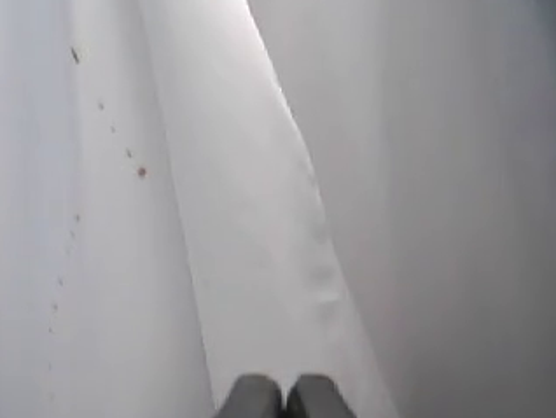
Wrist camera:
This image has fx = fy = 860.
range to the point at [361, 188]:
31.2 inches
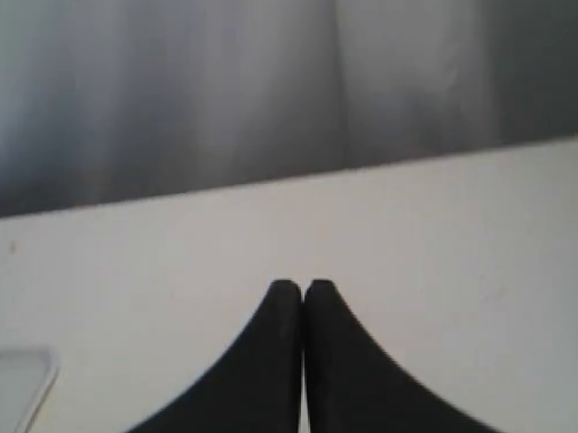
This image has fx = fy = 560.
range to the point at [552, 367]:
16.5 inches
